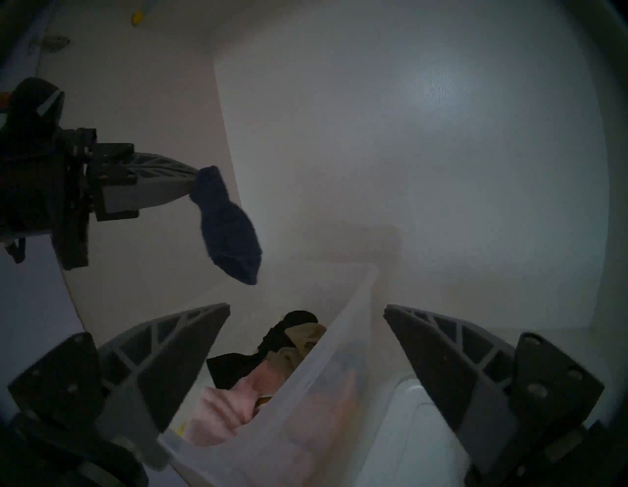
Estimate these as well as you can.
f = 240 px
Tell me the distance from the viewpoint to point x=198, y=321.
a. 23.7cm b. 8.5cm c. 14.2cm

b.

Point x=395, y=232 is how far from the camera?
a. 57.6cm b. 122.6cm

a.

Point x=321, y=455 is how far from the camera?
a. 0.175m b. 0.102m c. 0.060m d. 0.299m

d.

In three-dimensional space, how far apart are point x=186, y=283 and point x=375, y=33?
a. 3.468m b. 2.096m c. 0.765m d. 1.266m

c.

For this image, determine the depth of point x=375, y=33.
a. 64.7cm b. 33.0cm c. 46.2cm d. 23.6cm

c.

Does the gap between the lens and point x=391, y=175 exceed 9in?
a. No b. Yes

b.

